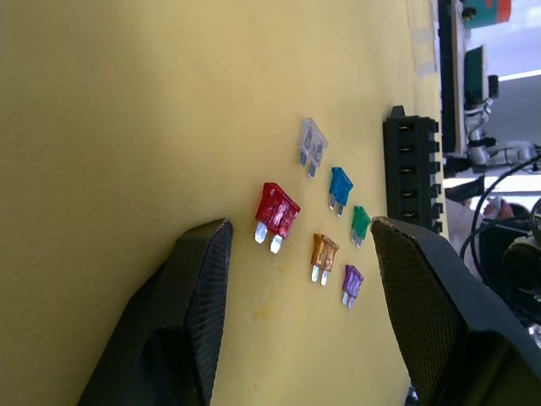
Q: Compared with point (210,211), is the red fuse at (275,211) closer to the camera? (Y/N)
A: N
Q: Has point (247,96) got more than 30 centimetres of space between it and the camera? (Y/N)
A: N
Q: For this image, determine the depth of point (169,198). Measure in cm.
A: 8.1 centimetres
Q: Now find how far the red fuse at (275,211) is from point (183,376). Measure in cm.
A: 6.5 centimetres
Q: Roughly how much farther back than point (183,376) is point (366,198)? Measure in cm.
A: 13.5 centimetres
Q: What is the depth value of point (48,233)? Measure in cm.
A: 6.0 centimetres
